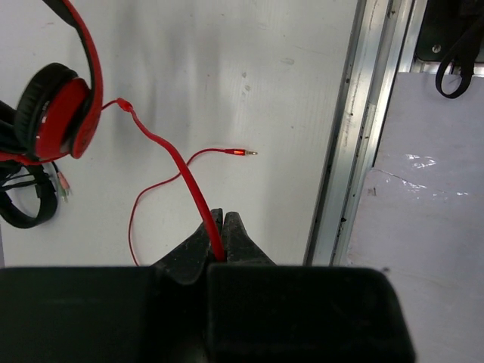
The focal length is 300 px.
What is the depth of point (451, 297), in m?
0.276
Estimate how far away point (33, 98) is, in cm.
25.0
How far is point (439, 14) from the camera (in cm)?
23.6
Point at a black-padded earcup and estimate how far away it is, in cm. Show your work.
Position in the image: (42, 87)
Endpoints: (18, 140), (61, 64)
Apparent size = sqrt((61 - 18)^2 + (140 - 64)^2) = 87 px
Real size ≈ 7.7 cm
Distance from the camera = focal length * real size / apparent size = 300 * 7.7 / 87 = 26.6 cm
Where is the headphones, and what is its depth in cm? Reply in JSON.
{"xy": [54, 121], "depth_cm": 26.0}
